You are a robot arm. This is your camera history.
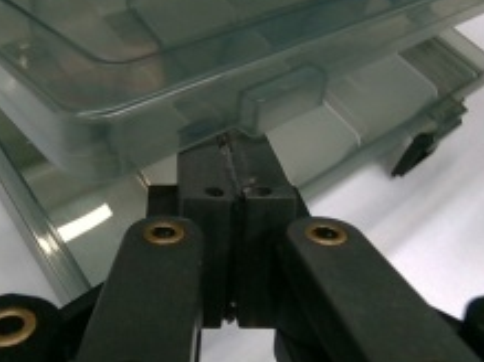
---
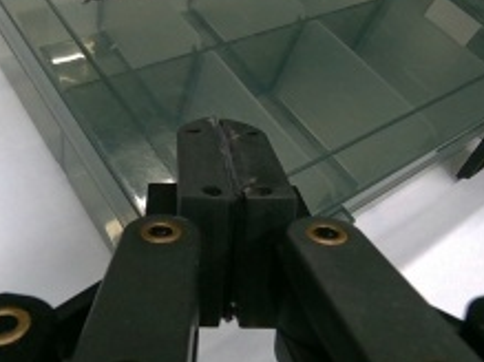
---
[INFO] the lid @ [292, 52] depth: 18 centimeters
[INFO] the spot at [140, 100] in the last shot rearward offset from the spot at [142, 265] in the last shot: 6 centimeters
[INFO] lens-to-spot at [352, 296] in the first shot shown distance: 6 centimeters
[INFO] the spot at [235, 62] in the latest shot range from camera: 17 centimeters
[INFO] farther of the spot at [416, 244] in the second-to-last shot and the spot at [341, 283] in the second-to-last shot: the spot at [416, 244] in the second-to-last shot
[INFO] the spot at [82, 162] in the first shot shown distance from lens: 8 centimeters
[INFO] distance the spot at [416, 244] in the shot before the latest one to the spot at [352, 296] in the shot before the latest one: 15 centimeters
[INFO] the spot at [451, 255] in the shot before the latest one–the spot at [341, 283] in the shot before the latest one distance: 16 centimeters
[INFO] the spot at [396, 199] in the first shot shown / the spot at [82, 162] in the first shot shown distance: 16 centimeters
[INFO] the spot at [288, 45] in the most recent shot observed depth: 18 centimeters
